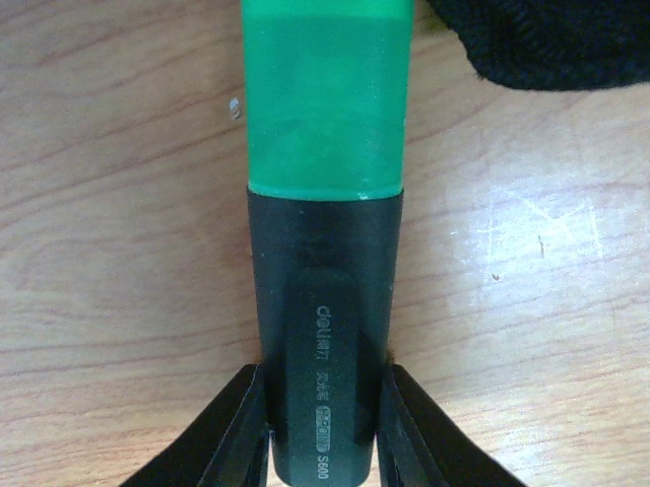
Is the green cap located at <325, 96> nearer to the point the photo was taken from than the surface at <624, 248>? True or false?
true
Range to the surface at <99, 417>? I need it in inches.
about 4.1 in
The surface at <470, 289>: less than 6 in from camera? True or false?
true
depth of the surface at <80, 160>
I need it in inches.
about 3.1 in
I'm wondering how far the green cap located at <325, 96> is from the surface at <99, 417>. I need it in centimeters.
about 10.0 cm
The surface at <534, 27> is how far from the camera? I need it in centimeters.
about 5.4 cm
